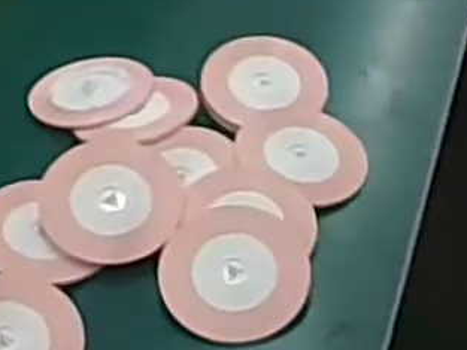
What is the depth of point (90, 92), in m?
0.847
